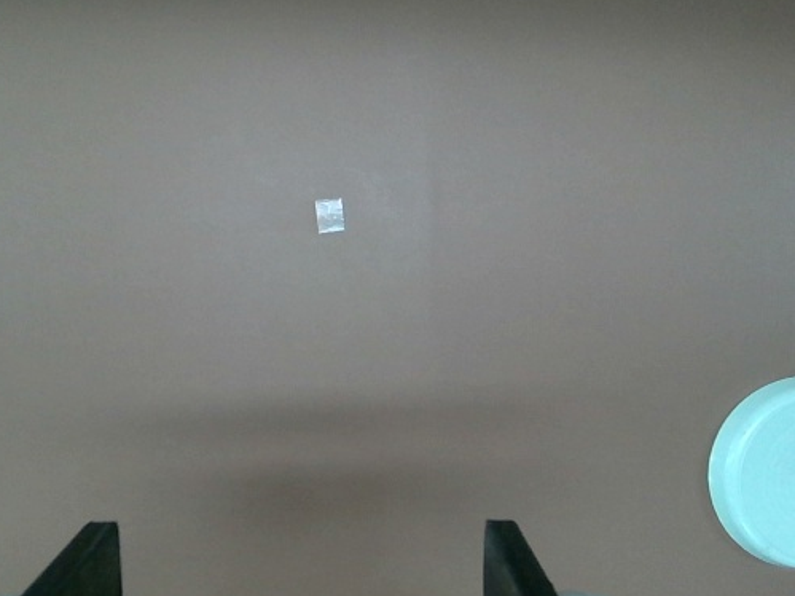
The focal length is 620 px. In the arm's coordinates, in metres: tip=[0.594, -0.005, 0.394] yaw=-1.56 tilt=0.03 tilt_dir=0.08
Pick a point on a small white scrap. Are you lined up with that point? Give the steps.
Small white scrap: at (327, 207)
Going straight down, the gripper lands at: (331, 346)
Gap right in the picture ~ -0.002 m
Gap up in the picture ~ 0.126 m
Picture right, in the arm's axes = (cos(yaw), sin(yaw)) = (cos(-1.56), sin(-1.56)) = (0.011, -1.000)
Picture up, in the arm's axes = (-sin(yaw), cos(yaw)) = (1.000, 0.011)
Move = gap right * picture right + gap up * picture up = -0.002 * (0.011, -1.000) + 0.126 * (1.000, 0.011) = (0.126, 0.003) m
Target = tip + move = (0.594, -0.005) + (0.126, 0.003) = (0.720, -0.002) m
Length of the move = sqrt(0.126**2 + 0.003**2) = 0.126 m
Lined up (within 0.02 m)? 0.126 >= 0.02, so no
